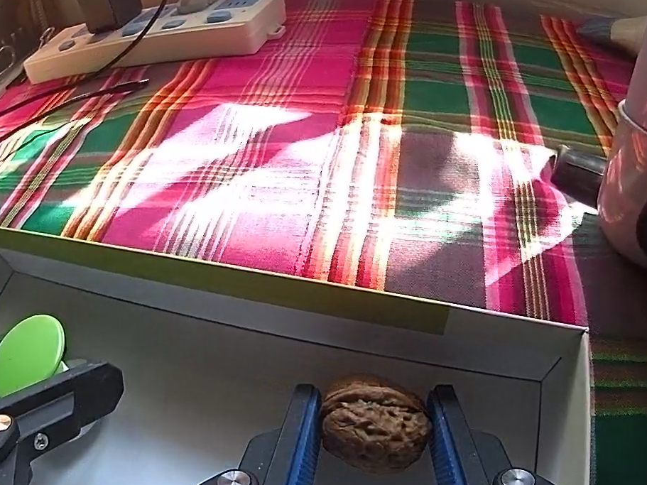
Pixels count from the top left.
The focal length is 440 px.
Q1. Am I right that the walnut is wider than 5 centimeters?
A1. no

Q2. Checking: how far is the walnut from my camera right now?
A2. 10.3 centimeters

